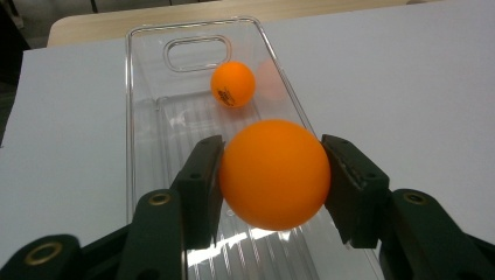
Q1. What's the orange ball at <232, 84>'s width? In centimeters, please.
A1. 3.8

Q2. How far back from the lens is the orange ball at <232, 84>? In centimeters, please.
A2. 21.1

